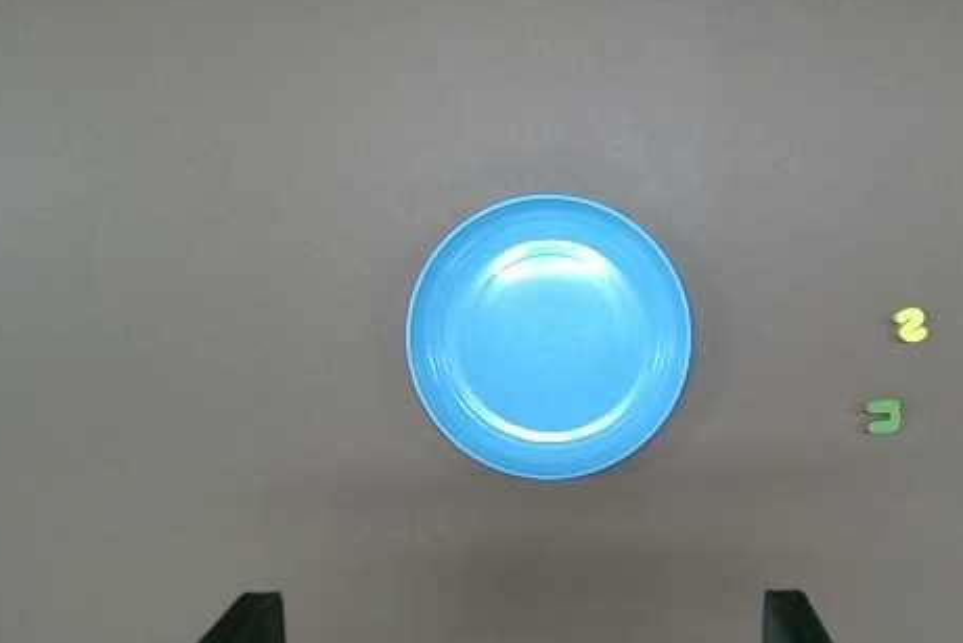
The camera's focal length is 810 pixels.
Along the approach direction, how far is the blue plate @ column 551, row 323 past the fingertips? Around 41.9 centimetres to go.
